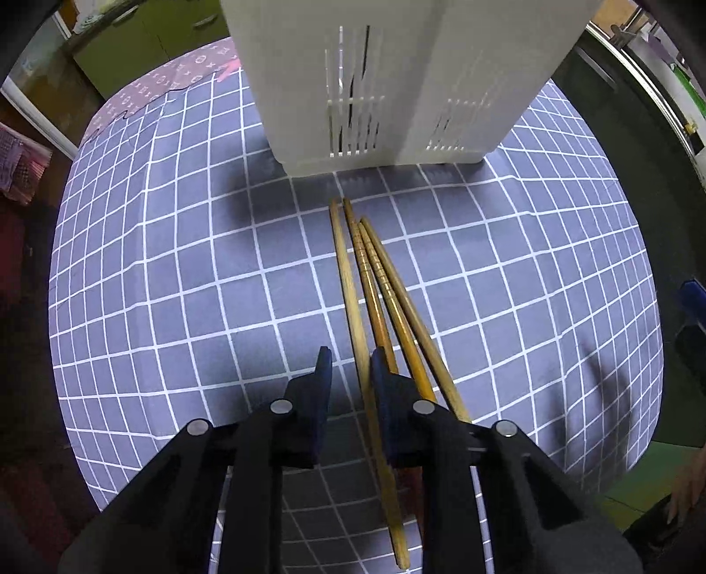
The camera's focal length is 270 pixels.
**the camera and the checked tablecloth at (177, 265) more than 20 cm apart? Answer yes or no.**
no

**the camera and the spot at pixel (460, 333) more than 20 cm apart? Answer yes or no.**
no

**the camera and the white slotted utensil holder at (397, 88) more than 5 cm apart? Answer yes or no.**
yes

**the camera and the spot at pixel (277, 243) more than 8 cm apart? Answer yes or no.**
yes

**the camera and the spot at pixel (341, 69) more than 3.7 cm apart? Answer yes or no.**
yes

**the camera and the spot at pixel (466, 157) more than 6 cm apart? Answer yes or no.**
yes

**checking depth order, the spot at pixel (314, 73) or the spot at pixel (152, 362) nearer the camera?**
the spot at pixel (314, 73)

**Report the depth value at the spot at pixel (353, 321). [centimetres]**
13.4 cm

